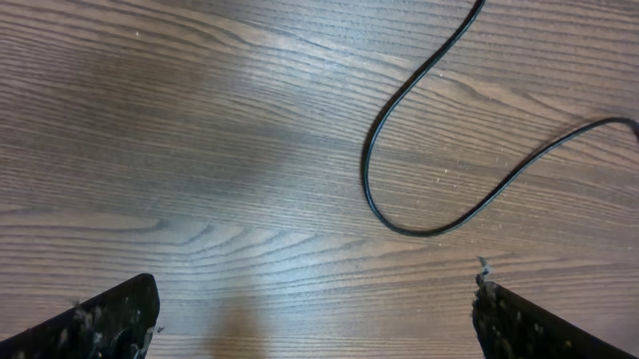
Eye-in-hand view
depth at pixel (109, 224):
25.8 centimetres.
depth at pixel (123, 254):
26.8 centimetres.
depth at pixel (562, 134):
31.4 centimetres.
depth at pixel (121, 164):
24.4 centimetres.
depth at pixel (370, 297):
33.6 centimetres.
